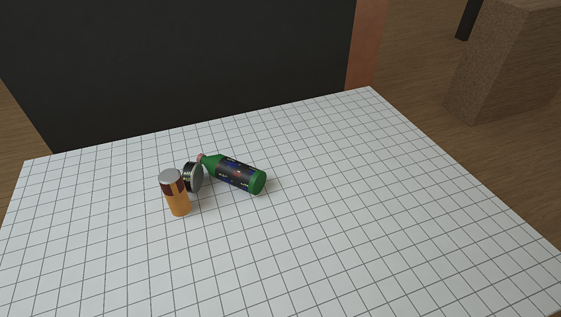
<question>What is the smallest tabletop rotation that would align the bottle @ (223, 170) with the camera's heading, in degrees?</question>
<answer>59</answer>
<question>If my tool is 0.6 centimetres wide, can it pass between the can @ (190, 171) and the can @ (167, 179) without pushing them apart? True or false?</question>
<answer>True.</answer>
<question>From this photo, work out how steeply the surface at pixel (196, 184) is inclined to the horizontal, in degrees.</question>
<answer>90</answer>
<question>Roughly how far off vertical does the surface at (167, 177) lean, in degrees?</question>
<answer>89</answer>
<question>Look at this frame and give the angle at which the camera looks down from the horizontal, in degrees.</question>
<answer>43</answer>
